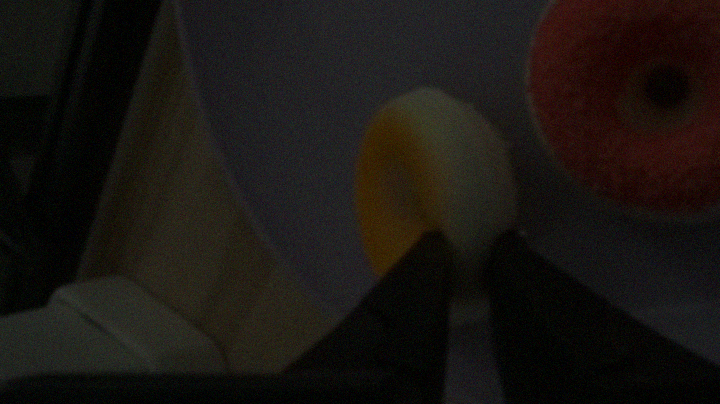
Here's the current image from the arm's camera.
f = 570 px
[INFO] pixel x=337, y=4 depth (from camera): 15 cm
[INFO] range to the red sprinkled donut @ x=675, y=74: 8 cm
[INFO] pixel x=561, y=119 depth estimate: 9 cm
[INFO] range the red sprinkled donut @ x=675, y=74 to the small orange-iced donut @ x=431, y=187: 5 cm
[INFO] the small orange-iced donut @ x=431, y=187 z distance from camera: 11 cm
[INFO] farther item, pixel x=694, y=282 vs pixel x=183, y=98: pixel x=183, y=98
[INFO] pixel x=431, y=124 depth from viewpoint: 11 cm
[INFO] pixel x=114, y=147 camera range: 24 cm
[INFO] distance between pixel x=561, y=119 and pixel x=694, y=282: 4 cm
